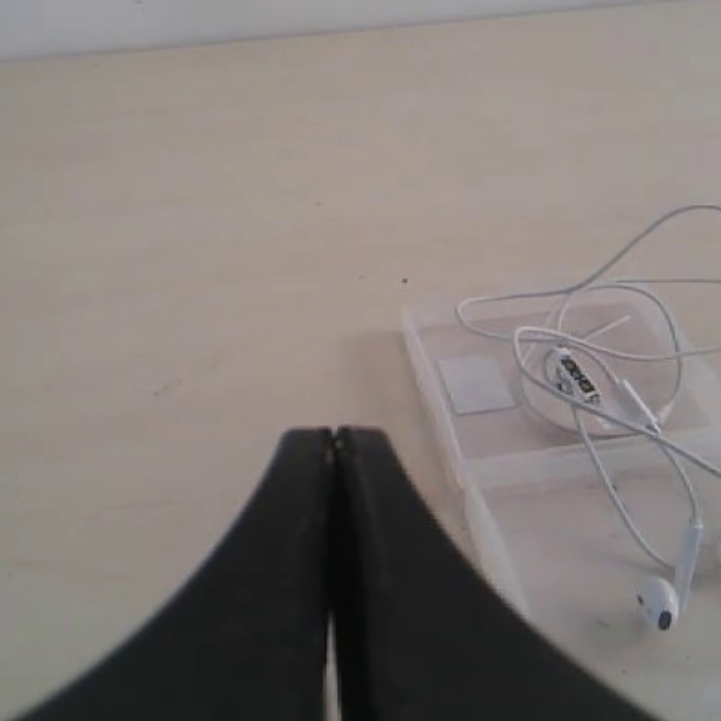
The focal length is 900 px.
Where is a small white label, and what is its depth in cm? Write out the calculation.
Location: (476, 386)
Endpoints: (444, 390), (505, 378)
Size in pixels = √((505 − 444)² + (390 − 378)²) = 62 px
True size ≈ 2.8 cm
Distance = focal length × true size / size in pixels = 900 × 2.8 / 62 = 40.6 cm
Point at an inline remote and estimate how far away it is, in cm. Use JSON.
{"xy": [576, 377], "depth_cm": 39.2}
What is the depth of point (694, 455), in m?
0.351
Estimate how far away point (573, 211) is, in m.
0.499
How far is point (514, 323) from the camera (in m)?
0.423
